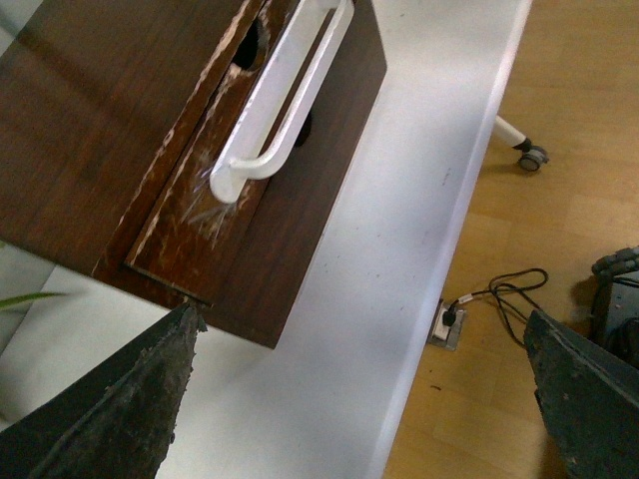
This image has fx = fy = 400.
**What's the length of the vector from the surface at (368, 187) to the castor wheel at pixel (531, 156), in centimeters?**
about 89.9 cm

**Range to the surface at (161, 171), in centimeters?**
about 21.8 cm

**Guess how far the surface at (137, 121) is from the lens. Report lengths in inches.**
about 9.2 in

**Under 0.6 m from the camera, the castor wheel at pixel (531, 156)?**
no

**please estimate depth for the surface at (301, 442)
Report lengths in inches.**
about 13.1 in

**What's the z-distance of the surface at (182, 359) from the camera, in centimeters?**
about 9.0 cm

